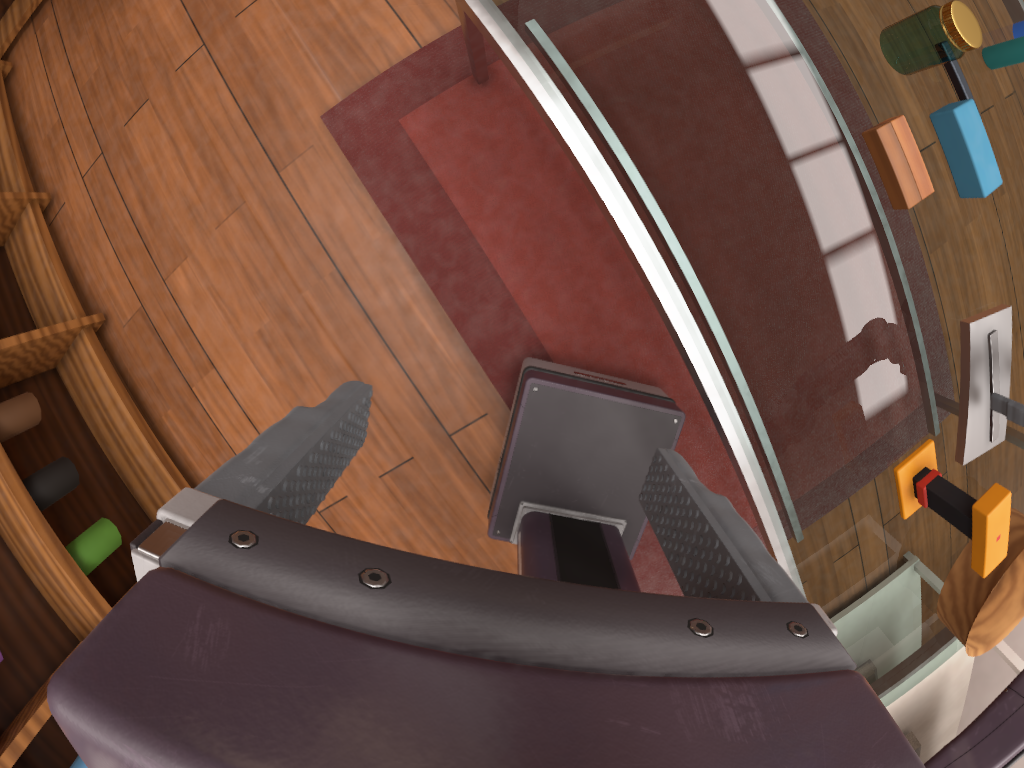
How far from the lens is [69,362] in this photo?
1181 millimetres

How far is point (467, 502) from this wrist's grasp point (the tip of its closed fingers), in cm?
129.5

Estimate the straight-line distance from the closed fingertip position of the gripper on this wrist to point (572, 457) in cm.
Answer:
96.5

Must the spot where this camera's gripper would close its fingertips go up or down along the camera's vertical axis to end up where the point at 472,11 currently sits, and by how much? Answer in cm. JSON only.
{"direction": "up", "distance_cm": 42.2}

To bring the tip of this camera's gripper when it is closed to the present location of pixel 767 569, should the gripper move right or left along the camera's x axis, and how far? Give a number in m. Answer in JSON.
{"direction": "right", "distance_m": 0.065}

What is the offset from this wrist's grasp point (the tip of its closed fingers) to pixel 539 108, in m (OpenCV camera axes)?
(0.030, -0.316, 0.277)

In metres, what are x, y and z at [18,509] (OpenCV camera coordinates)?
(-1.205, 0.307, 0.726)

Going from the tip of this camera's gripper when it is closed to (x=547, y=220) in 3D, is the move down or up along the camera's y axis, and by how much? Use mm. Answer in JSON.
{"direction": "up", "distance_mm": 439}

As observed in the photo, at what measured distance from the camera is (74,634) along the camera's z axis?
0.833 meters

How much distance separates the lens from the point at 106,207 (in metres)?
1.167

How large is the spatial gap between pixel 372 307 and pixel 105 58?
1.436 m

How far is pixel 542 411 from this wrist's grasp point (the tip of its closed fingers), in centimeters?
91.6

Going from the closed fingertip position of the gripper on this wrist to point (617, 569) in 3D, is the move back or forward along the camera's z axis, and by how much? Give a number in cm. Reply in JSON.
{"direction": "forward", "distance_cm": 78.5}

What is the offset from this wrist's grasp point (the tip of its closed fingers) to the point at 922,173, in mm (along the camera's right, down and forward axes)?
(481, -270, 207)

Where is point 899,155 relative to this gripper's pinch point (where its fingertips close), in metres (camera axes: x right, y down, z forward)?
(0.439, -0.283, 0.203)

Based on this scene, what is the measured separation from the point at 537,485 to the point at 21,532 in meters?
1.369

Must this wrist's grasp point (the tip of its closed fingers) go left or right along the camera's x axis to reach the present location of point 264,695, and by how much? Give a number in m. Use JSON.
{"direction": "left", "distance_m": 0.025}

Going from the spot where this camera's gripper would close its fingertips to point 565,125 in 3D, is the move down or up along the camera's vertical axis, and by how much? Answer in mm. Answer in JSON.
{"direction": "up", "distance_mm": 287}

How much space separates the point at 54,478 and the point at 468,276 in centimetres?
127.9

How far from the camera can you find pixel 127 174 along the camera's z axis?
3.747ft
